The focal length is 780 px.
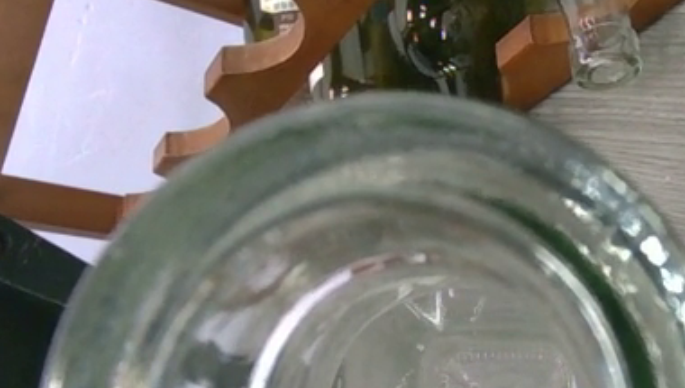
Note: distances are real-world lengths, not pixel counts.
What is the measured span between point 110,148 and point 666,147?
24.15 inches

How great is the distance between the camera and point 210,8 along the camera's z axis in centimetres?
67.1

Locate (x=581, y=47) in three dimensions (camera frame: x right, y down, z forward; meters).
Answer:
(0.100, -0.062, 0.322)

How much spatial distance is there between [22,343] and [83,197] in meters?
0.29

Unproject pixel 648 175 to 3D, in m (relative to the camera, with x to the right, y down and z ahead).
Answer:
(0.133, -0.009, 0.326)

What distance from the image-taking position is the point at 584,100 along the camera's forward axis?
0.38 meters

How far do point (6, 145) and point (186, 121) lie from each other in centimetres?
38.0

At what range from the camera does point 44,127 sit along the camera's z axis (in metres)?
0.80

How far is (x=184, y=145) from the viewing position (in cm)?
46.5

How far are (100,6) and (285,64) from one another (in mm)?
472

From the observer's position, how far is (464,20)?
1.330 feet

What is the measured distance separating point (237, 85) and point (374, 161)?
1.086ft

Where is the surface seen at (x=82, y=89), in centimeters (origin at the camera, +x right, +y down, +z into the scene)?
(-23.6, -9.5, 80.2)

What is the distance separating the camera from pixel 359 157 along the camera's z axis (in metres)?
0.08

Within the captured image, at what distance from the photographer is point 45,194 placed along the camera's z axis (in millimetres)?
547

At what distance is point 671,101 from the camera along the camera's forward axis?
322 mm

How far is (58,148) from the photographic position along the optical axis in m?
0.80
